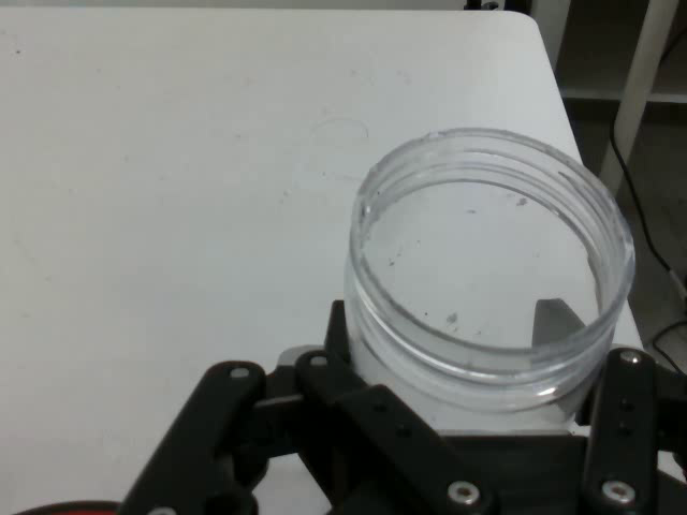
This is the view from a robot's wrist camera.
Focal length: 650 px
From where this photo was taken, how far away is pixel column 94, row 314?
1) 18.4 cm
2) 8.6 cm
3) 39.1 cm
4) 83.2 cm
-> 3
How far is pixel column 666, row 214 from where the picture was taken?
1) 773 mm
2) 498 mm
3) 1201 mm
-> 3
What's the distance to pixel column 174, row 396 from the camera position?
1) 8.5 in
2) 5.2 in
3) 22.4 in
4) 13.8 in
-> 4
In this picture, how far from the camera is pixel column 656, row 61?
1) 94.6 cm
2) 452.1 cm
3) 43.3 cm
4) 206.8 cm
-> 1
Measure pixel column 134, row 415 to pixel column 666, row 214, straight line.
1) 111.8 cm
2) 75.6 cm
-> 1
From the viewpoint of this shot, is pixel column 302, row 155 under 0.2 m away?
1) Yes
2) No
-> 2
